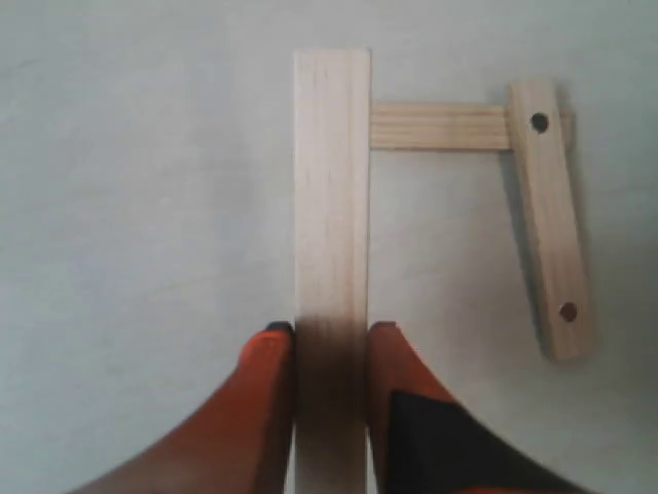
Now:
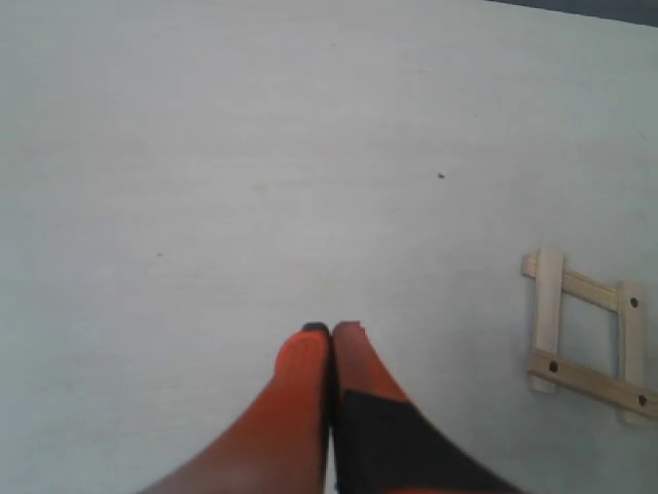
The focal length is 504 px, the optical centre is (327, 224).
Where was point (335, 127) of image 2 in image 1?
out of view
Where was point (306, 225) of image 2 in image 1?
out of view
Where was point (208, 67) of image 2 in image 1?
out of view
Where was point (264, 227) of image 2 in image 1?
out of view
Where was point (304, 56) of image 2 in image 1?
out of view
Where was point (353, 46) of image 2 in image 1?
out of view
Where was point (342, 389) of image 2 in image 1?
on the gripper
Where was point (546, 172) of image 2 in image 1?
out of view
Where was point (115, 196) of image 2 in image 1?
out of view
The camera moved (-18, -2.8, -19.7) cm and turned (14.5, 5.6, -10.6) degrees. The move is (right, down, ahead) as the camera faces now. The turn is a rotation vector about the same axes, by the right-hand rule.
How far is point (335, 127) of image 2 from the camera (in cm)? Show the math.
Match in image 1: out of view, so can't triangulate
Depth by eye ≈ 40.3 cm
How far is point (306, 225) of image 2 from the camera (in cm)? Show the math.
Match in image 1: out of view, so can't triangulate
Depth by eye ≈ 36.4 cm
